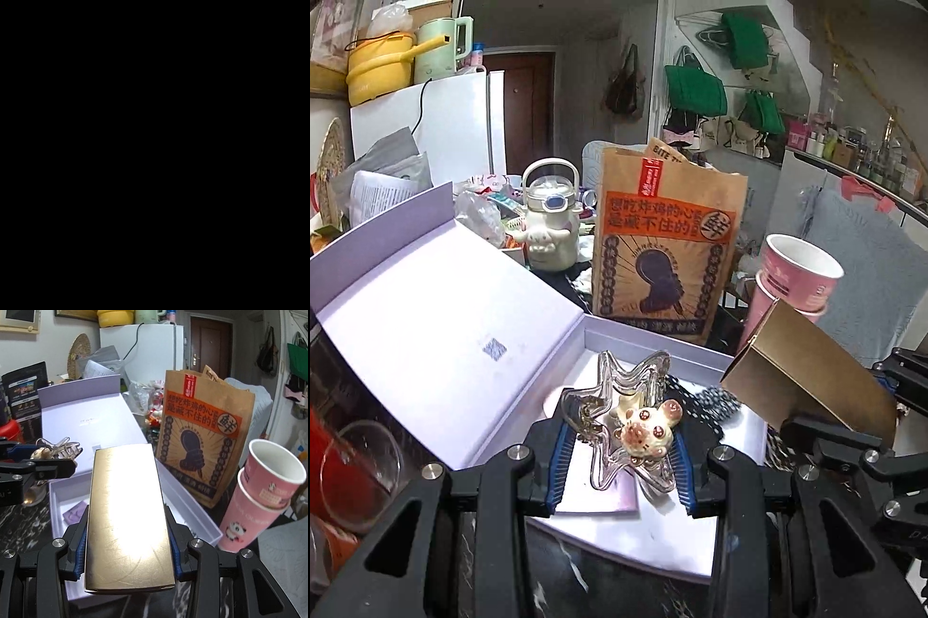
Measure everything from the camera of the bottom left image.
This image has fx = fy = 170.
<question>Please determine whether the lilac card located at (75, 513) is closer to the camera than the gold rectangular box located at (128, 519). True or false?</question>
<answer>false</answer>
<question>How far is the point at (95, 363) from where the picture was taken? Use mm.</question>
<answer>That's 525 millimeters.</answer>
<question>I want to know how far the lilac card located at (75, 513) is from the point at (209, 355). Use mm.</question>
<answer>Somewhere around 3924 millimeters.</answer>
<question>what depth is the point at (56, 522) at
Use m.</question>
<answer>That's 0.231 meters.</answer>
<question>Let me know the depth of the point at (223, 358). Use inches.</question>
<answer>Around 119.6 inches.</answer>
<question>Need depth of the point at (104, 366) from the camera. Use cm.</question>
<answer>About 55.5 centimeters from the camera.</answer>
